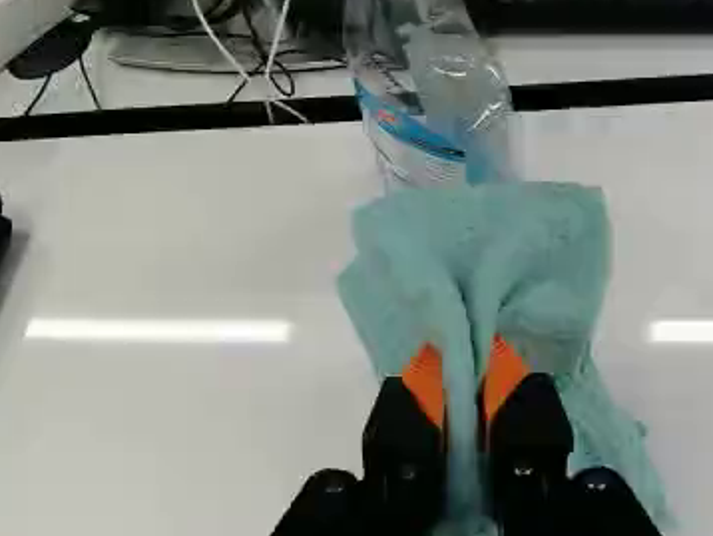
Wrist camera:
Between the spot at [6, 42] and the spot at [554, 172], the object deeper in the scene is the spot at [6, 42].
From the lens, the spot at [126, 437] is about 13.7 in away.
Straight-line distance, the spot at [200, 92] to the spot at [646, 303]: 17.3 in.
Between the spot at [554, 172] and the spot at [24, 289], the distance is 16.8 in.
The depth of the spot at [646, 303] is 11.5 in.
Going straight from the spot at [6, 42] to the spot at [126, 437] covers 17.5 in.
